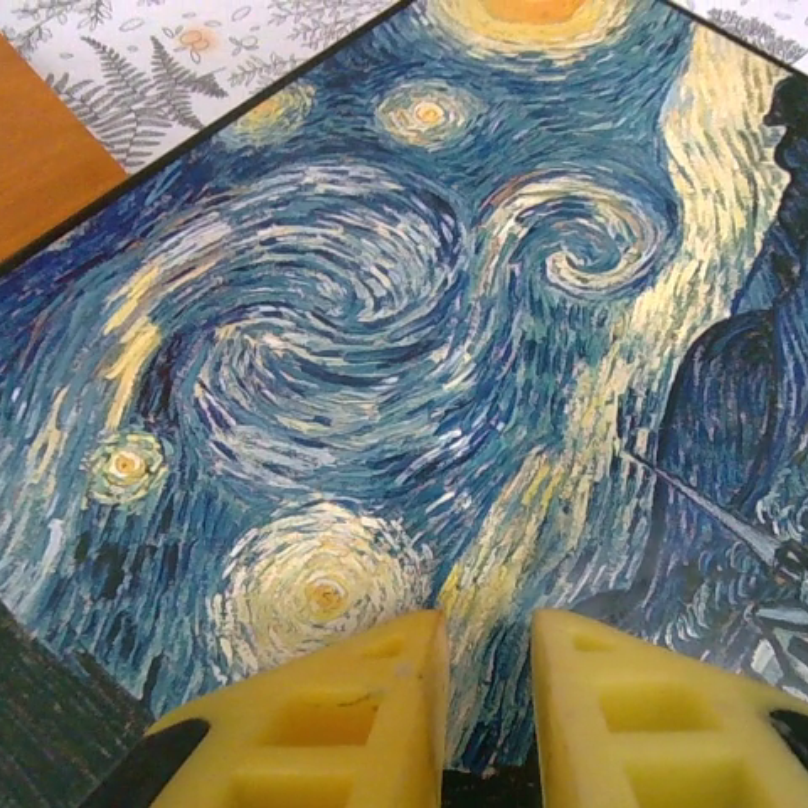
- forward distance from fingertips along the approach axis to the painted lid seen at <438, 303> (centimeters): 5.1
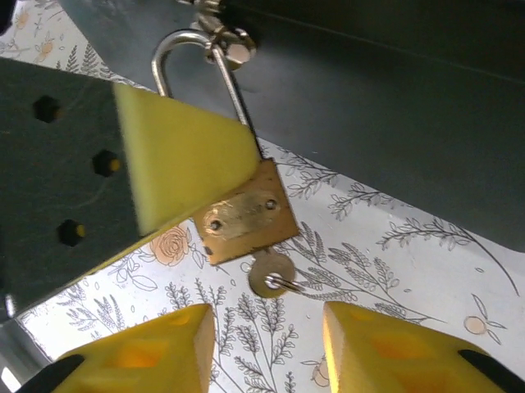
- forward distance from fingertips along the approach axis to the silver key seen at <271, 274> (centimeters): 1.2
